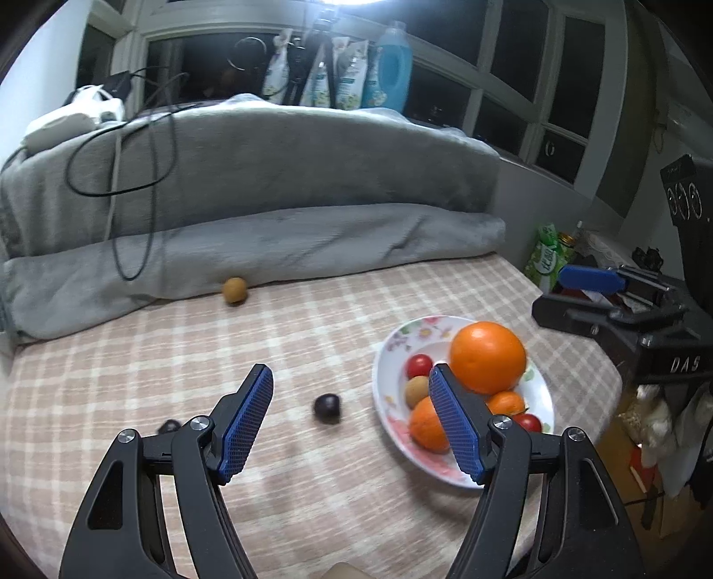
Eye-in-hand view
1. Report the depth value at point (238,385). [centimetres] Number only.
21.2
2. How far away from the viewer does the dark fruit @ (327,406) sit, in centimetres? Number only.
19.7
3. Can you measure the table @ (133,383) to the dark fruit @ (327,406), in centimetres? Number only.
18.0
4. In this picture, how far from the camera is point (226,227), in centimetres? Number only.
27.7
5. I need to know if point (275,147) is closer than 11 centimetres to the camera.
No
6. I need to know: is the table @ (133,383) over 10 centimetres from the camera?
Yes
